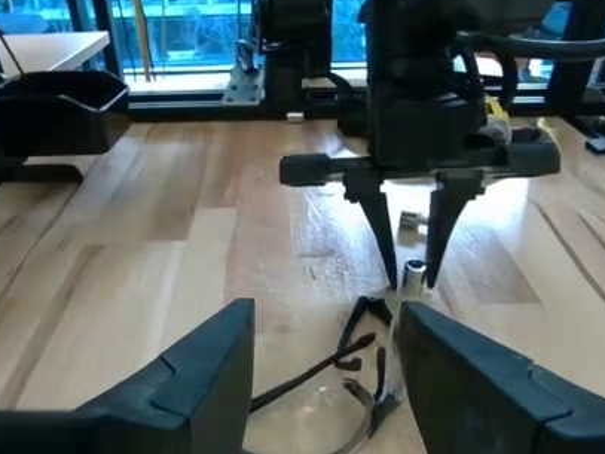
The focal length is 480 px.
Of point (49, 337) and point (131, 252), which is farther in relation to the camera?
point (131, 252)

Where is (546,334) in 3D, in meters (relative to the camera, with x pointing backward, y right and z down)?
(-0.323, 0.159, 0.070)

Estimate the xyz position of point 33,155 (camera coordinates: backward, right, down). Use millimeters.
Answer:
(-415, -241, -64)

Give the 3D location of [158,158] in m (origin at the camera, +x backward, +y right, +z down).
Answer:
(-0.540, -0.165, -0.078)

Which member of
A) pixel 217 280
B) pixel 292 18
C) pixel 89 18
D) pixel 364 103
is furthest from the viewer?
pixel 89 18

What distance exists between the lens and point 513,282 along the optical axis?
0.367 meters

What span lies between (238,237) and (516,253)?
227 millimetres

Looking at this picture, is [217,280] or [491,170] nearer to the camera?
[491,170]

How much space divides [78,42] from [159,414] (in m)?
1.219

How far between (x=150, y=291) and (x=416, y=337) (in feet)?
0.955

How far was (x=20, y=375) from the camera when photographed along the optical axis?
27.9 cm

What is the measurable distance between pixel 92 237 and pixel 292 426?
0.250 metres

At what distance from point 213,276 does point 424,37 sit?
0.218m

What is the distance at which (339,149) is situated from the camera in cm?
56.3

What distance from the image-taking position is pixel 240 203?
458 mm

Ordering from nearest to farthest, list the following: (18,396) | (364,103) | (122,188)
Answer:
(18,396) < (122,188) < (364,103)

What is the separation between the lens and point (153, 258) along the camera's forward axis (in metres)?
0.382

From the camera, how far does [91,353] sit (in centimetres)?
29.7

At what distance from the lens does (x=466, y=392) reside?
74 millimetres

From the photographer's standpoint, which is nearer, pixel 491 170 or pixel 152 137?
pixel 491 170

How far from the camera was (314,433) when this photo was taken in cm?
25.5

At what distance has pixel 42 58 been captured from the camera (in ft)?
3.064

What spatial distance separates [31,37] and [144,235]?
0.968 metres
